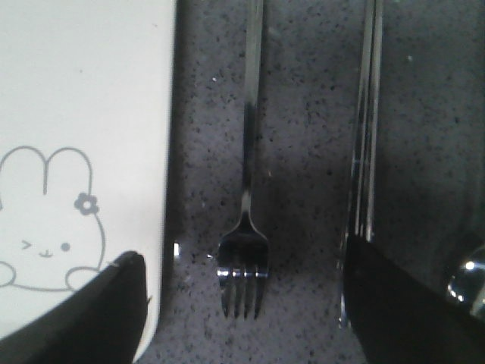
(1) On a slide of this picture viewed from its printed side, which way from the thin shiny metal shaft at pixel x=359, y=219 is the fork at pixel x=243, y=254, right or left?
[A] left [B] right
Solution: [A] left
(2) Is the thin shiny metal shaft at pixel x=359, y=219 farther from the left or right edge of the photo?
[A] right [B] left
Solution: [B] left
